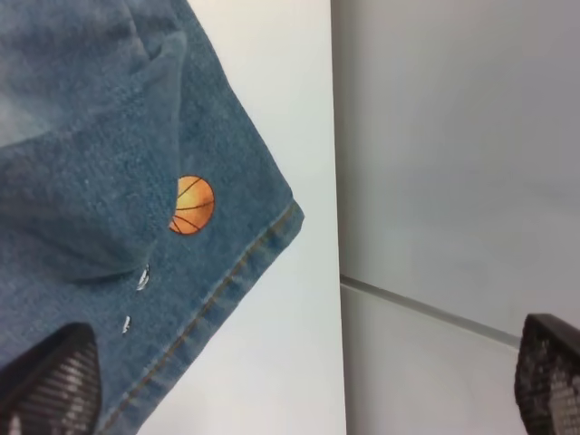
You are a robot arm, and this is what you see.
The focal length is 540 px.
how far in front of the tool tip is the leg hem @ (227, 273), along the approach approx. 12.6 centimeters
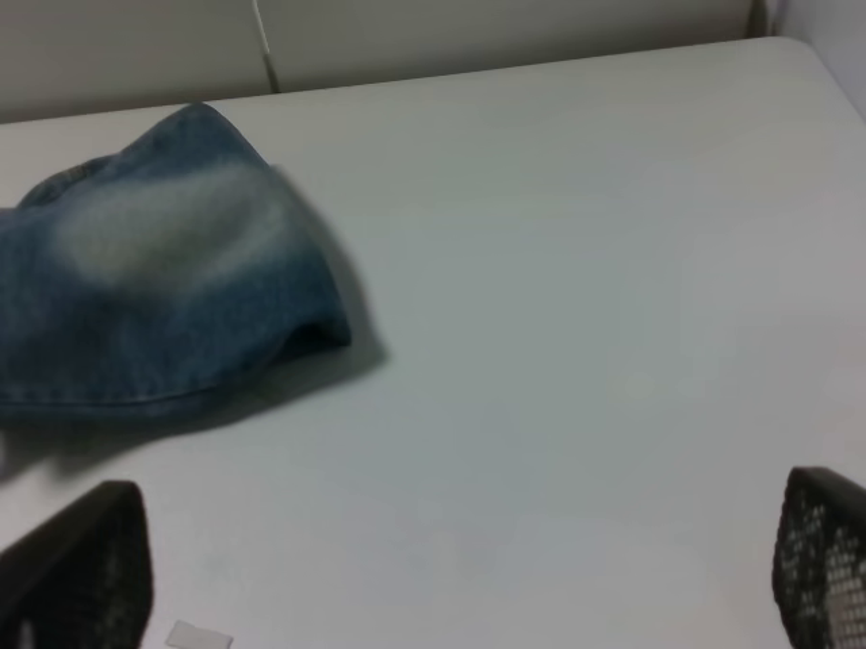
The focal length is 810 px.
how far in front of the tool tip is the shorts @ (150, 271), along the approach approx. 36.3 centimeters
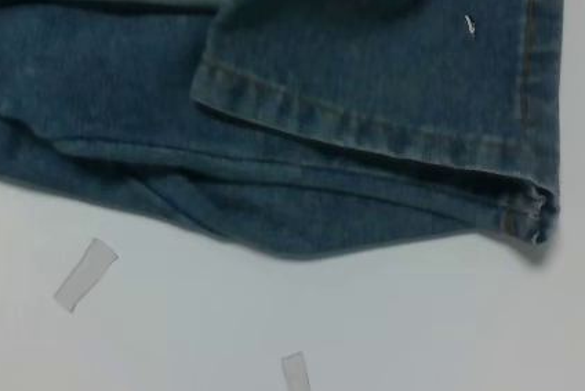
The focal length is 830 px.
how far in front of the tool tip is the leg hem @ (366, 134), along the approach approx. 20.3 centimeters
